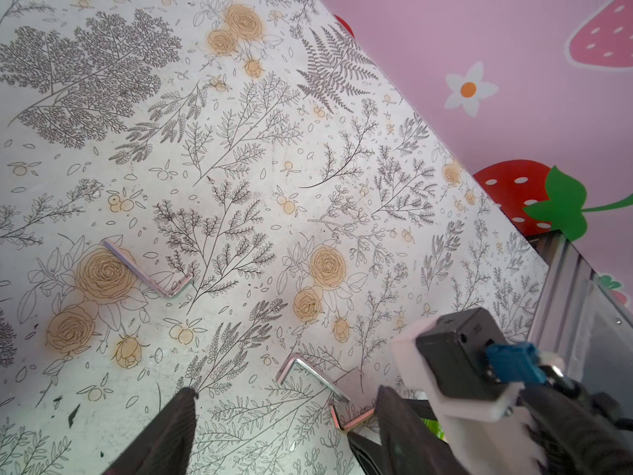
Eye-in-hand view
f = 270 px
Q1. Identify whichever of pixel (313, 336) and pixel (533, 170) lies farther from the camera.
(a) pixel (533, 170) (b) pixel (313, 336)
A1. a

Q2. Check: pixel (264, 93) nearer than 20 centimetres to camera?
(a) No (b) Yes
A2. a

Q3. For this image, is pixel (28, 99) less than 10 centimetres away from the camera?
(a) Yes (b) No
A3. b

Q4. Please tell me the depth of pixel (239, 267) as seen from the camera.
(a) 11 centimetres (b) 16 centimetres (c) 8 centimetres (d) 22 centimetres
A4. d

